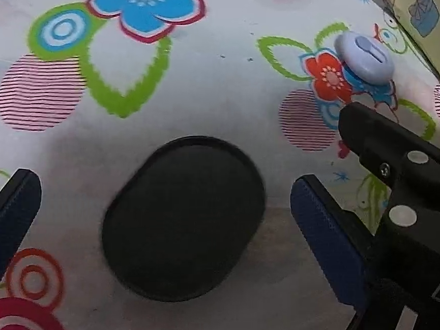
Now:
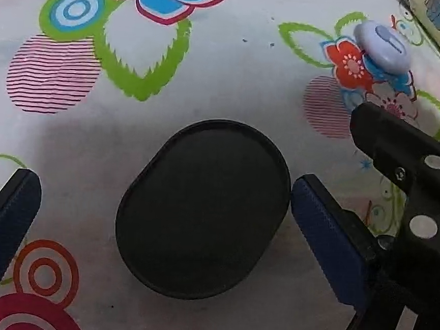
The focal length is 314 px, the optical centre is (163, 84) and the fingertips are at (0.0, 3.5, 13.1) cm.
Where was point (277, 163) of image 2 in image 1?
[255, 177]
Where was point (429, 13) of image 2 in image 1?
[413, 21]
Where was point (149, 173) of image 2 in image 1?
[132, 187]
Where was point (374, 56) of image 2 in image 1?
[354, 67]
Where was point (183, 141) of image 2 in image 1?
[164, 156]
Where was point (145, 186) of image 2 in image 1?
[129, 198]
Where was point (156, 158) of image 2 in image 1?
[138, 173]
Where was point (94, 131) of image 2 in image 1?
[79, 148]
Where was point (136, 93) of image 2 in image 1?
[118, 110]
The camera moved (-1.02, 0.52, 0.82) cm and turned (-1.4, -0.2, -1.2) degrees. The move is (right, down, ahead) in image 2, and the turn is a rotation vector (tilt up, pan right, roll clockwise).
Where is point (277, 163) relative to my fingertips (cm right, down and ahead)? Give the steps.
Same point in image 1: (255, 177)
Lens distortion: too large to triangulate
Estimated depth ≈ 11.8 cm
Right of the camera ≈ 4.6 cm
Down from the camera ≈ 3.2 cm
From the fingertips = (right, down, depth) - fingertips = (4.6, 3.2, 11.8) - (0.0, 3.5, 13.1) = (4.6, -0.3, -1.3) cm
If I closed now, would that point be between the fingertips? maybe
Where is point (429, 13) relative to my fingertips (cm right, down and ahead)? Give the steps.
Same point in image 1: (413, 21)
Lens distortion: too large to triangulate
Estimated depth ≈ 17.5 cm
Right of the camera ≈ 20.9 cm
Down from the camera ≈ -5.5 cm
From the fingertips = (right, down, depth) - fingertips = (20.9, -5.5, 17.5) - (0.0, 3.5, 13.1) = (20.9, -9.0, 4.4) cm
If I closed now, would that point be between the fingertips? no
